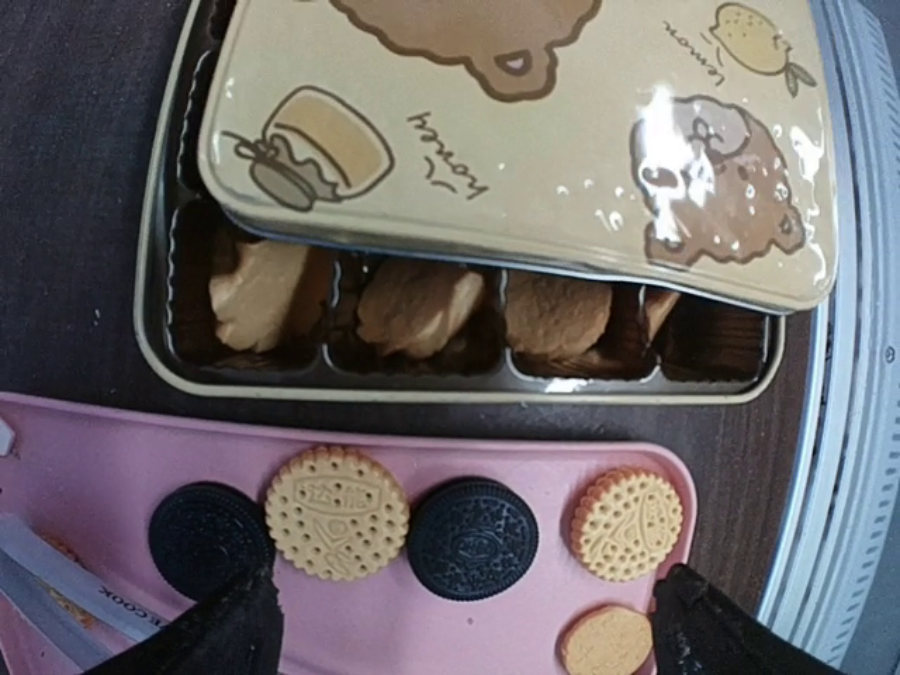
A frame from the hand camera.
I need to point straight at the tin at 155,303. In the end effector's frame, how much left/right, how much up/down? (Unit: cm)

Move the gripper 8 cm left and 6 cm up.

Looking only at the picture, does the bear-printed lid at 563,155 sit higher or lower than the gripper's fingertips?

The bear-printed lid at 563,155 is higher in the picture.

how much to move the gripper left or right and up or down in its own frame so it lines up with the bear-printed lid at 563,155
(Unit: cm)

Shift 2 cm right and 9 cm up.

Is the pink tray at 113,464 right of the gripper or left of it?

My answer: left.

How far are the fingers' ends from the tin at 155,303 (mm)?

99 mm.

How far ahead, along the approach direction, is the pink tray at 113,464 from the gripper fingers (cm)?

About 4 cm along the axis.

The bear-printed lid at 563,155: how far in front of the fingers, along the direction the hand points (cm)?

Approx. 5 cm.

